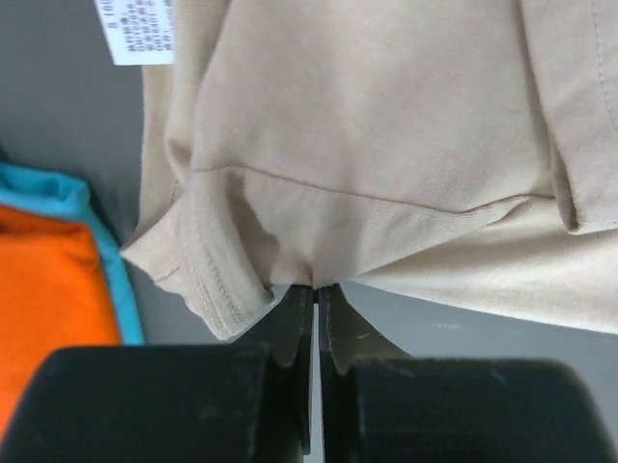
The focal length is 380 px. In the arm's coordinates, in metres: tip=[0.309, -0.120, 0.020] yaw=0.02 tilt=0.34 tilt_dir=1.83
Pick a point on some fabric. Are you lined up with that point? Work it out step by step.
Fabric: pixel (386, 145)
Spot straight below the gripper: (316, 280)
Offset right in the image ≈ 0.022 m
Offset up in the image ≈ 0.056 m
Image right, in the arm's axes = (cos(yaw), sin(yaw)) = (cos(0.02), sin(0.02)) = (1.000, 0.020)
Image up, in the arm's axes = (-sin(yaw), cos(yaw)) = (-0.020, 1.000)
Move = offset right * image right + offset up * image up = 0.022 * (1.000, 0.020) + 0.056 * (-0.020, 1.000) = (0.021, 0.056) m
Target = tip + move = (0.309, -0.120) + (0.021, 0.056) = (0.330, -0.064) m
Distance to move = sqrt(0.021^2 + 0.056^2) = 0.060 m
Lined up (within 0.02 m)? 0.060 >= 0.02, so no
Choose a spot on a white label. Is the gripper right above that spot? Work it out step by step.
White label: pixel (140, 29)
Spot straight below the gripper: (316, 280)
Offset right in the image ≈ -0.050 m
Offset up in the image ≈ 0.089 m
Image right, in the arm's axes = (cos(yaw), sin(yaw)) = (cos(0.02), sin(0.02)) = (1.000, 0.020)
Image up, in the arm's axes = (-sin(yaw), cos(yaw)) = (-0.020, 1.000)
Move = offset right * image right + offset up * image up = -0.050 * (1.000, 0.020) + 0.089 * (-0.020, 1.000) = (-0.052, 0.088) m
Target = tip + move = (0.309, -0.120) + (-0.052, 0.088) = (0.257, -0.032) m
Distance to move = sqrt((-0.052)^2 + 0.088^2) = 0.102 m
Lined up (within 0.02 m)? 0.102 >= 0.02, so no
